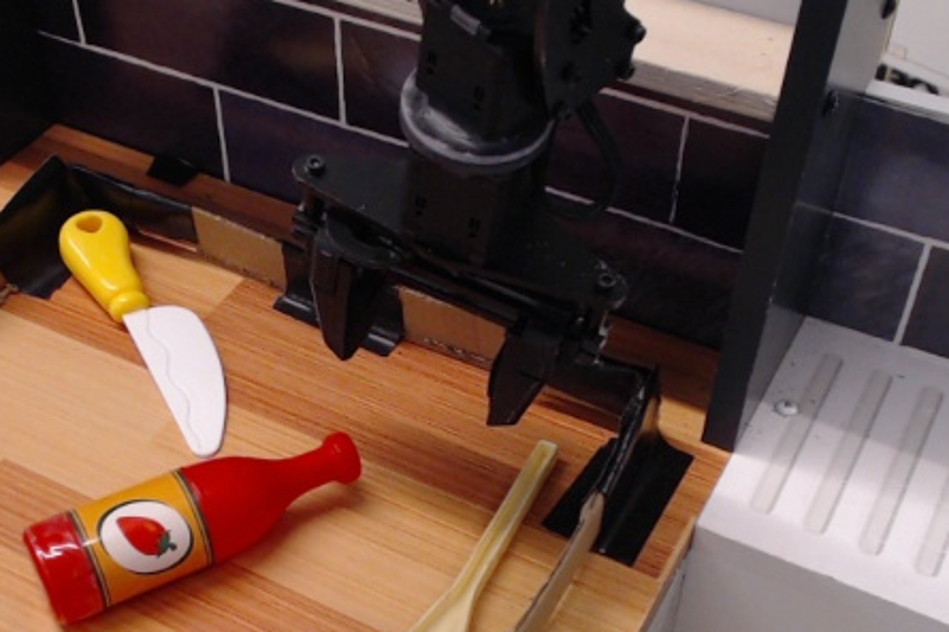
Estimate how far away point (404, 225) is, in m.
0.363
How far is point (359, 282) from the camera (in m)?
0.402
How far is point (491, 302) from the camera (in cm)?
38.1
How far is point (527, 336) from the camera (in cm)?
37.2
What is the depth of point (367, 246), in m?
0.387
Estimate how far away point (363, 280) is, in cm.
40.7
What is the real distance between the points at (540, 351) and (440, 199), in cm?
5.5
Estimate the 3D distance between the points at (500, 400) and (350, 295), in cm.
5.6
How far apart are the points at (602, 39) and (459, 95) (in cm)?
3.7
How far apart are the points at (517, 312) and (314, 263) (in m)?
0.063
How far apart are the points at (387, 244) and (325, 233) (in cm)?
1.9
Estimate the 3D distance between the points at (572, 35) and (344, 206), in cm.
9.9
